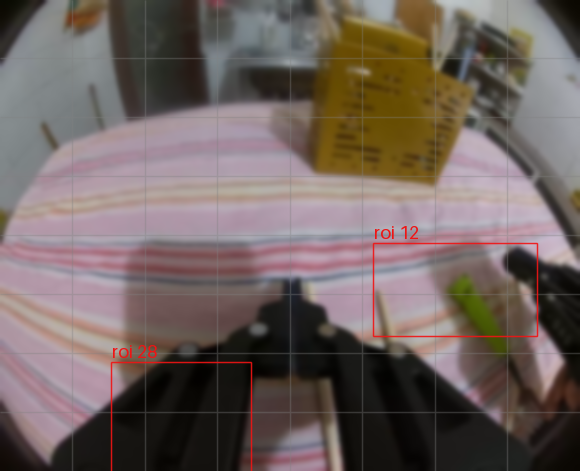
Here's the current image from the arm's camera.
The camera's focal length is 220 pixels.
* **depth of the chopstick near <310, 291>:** 138 mm.
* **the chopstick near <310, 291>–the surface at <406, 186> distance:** 159 mm.
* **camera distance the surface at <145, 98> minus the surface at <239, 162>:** 880 mm.
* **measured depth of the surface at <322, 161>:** 207 mm.
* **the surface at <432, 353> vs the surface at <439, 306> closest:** The surface at <432, 353>.
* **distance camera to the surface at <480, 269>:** 150 mm.
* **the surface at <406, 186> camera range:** 213 mm.
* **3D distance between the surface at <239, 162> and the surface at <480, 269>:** 258 mm.
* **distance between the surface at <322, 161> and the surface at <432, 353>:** 188 mm.
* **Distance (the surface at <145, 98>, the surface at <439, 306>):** 1750 mm.
